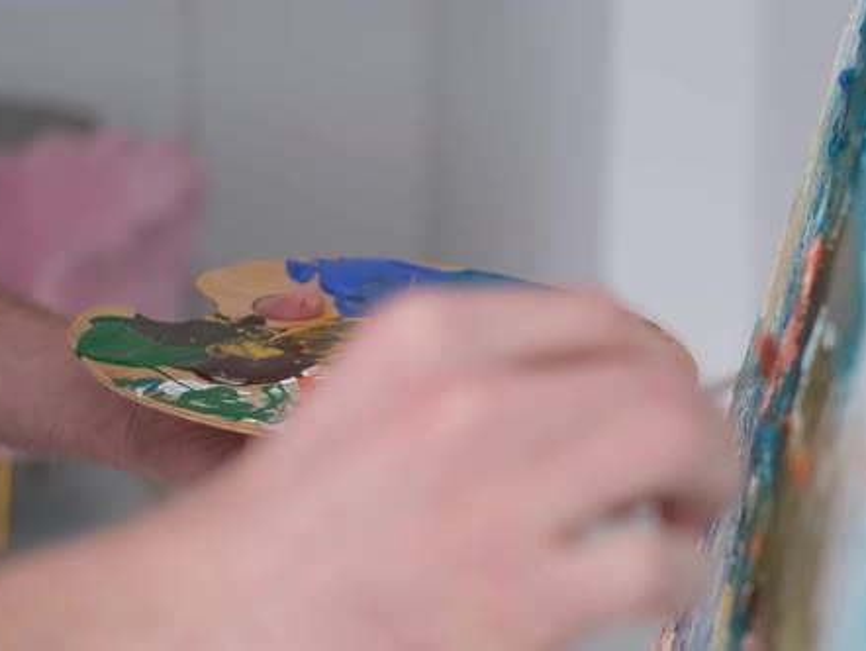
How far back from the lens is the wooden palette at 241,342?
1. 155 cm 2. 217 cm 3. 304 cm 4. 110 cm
4
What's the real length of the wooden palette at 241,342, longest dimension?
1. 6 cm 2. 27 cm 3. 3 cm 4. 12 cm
2
